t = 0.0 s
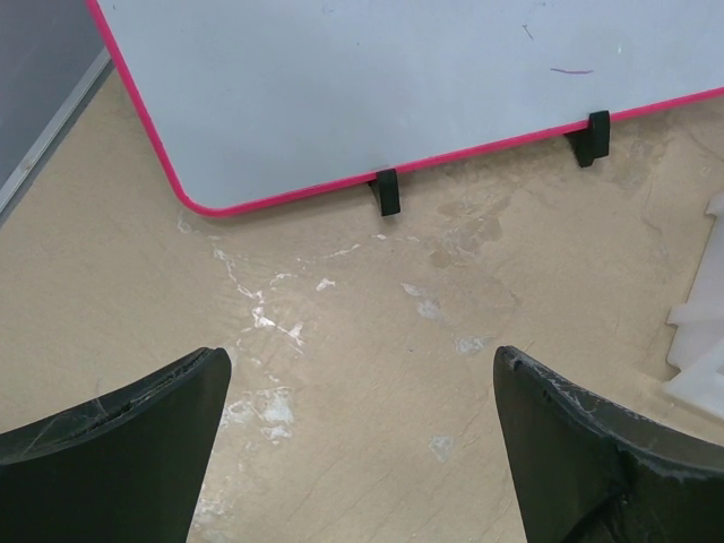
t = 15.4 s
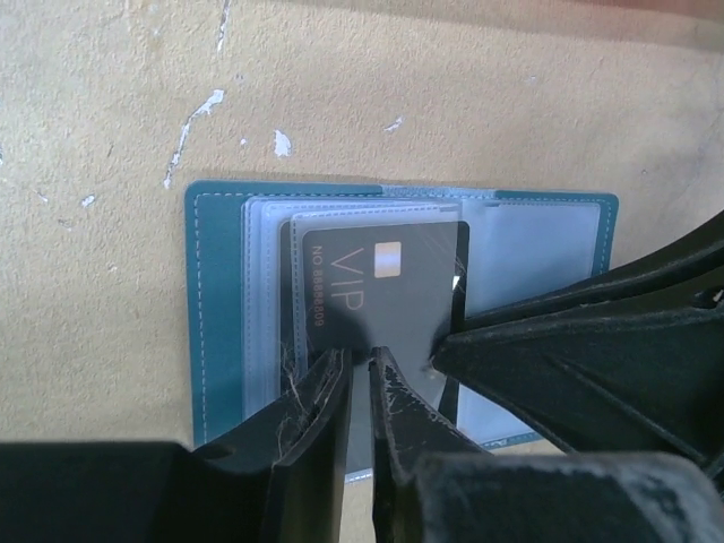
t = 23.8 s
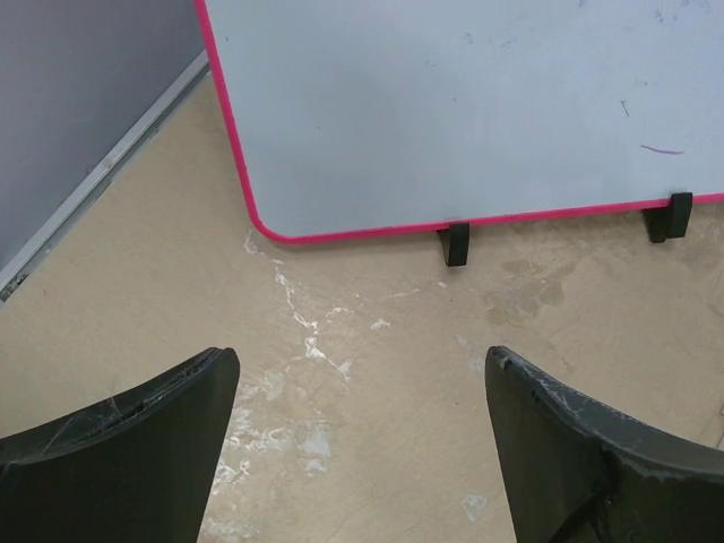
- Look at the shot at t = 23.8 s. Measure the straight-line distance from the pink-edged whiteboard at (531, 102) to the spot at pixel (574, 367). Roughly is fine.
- 18 cm.
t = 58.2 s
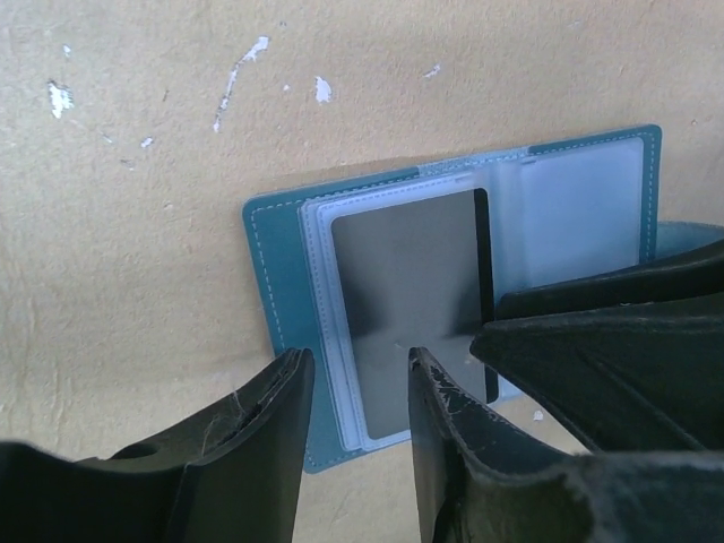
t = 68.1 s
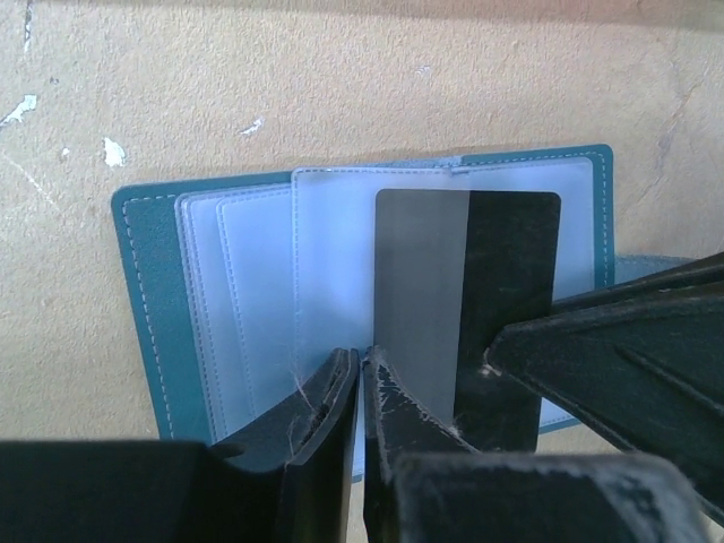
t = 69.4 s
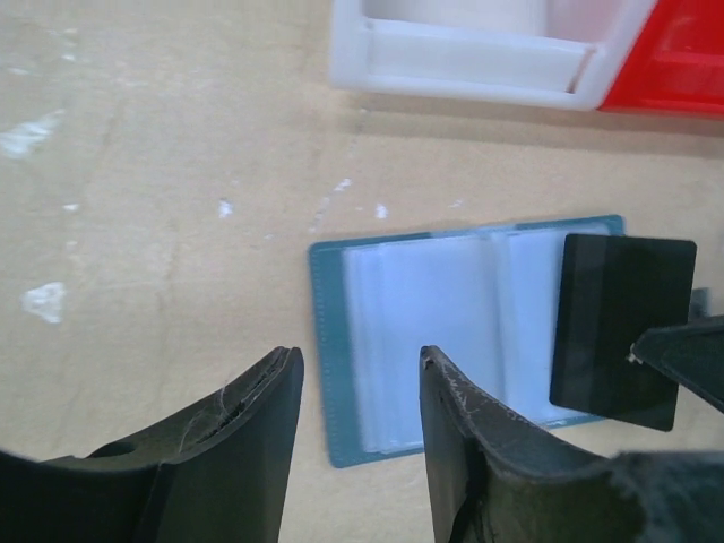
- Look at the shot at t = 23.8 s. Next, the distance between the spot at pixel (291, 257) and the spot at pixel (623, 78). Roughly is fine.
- 24 cm.
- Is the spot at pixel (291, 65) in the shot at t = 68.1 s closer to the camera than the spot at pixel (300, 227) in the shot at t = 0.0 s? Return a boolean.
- True
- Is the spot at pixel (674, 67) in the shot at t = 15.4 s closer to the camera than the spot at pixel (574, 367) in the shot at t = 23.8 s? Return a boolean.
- True
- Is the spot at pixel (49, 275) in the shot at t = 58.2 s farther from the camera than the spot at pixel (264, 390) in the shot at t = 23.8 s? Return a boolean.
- False
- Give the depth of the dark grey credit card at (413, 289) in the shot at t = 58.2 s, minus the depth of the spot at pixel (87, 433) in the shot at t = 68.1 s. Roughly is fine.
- 3 cm.
